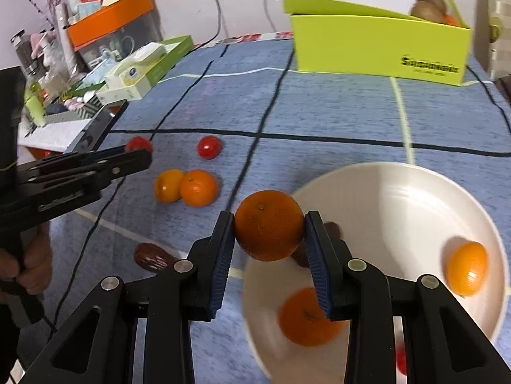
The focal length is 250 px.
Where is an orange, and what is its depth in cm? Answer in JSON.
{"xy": [269, 220], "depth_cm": 10.5}
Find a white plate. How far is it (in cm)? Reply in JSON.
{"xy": [401, 217], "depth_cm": 17.6}
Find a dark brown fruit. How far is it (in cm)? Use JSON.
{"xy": [150, 257], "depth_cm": 17.9}
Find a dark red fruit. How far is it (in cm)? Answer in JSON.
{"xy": [208, 146], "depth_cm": 26.7}
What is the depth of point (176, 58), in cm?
52.3
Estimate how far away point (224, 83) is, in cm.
39.4
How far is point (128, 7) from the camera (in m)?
0.523
